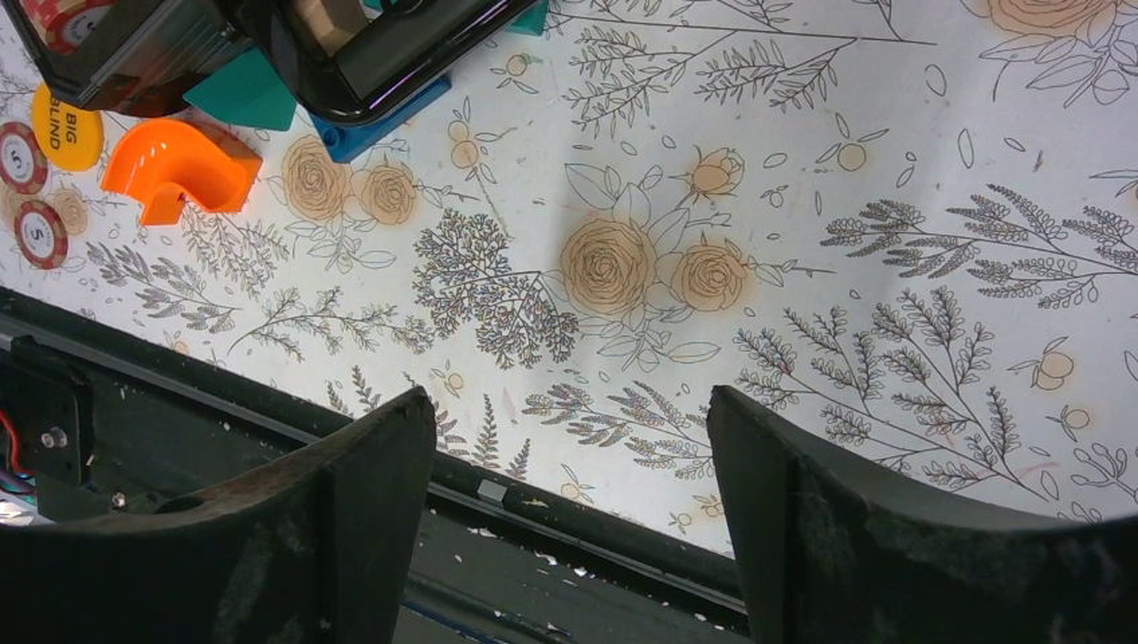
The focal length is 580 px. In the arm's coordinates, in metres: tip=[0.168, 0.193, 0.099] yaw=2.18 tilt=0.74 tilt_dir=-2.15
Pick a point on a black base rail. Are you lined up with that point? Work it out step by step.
Black base rail: at (564, 538)
Spot straight below the gripper: (649, 329)
Error right in the image ≈ -0.039 m
Error up in the image ≈ -0.103 m
Image right, in the arm's axes = (cos(yaw), sin(yaw)) = (cos(2.18), sin(2.18)) = (-0.572, 0.820)
Image up, in the arm's axes = (-sin(yaw), cos(yaw)) = (-0.820, -0.572)
Move = error right × image right + error up × image up = -0.039 × (-0.572, 0.820) + (-0.103) × (-0.820, -0.572) = (0.107, 0.027) m
Goal = tip + move = (0.168, 0.193) + (0.107, 0.027) = (0.275, 0.220) m
Distance to move = √(0.107² + 0.027²) = 0.110 m
Lined up (within 0.02 m)? 0.110 ≥ 0.02, so no
